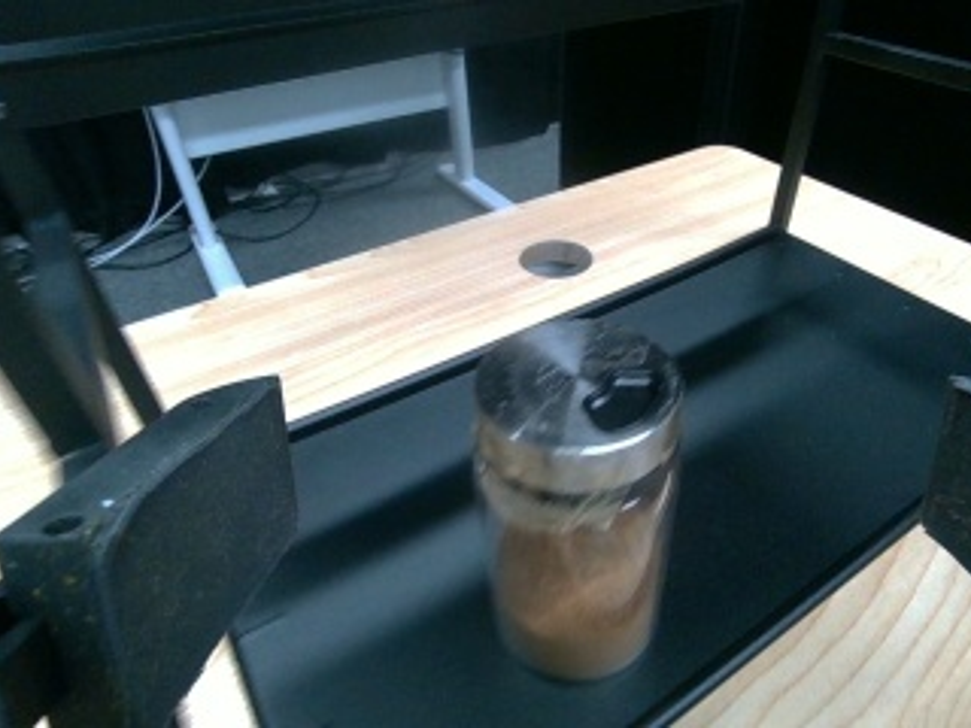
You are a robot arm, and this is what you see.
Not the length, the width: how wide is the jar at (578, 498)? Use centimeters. 5.3 centimeters
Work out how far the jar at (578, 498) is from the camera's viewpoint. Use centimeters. 16.2 centimeters
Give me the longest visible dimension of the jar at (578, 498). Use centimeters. 11.2 centimeters
